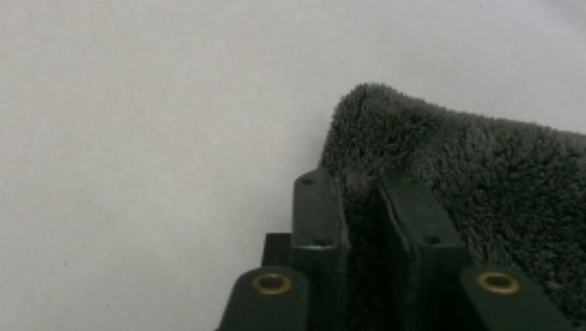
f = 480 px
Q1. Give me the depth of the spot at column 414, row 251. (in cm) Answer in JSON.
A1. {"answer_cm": 7.2}

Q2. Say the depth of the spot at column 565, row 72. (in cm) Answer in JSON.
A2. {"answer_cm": 14.7}

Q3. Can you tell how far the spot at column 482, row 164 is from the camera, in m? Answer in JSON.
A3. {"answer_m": 0.102}

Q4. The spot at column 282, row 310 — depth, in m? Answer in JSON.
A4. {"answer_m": 0.062}

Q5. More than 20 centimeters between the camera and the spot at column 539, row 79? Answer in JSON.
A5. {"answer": false}

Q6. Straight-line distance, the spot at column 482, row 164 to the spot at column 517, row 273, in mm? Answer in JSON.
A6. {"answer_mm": 39}

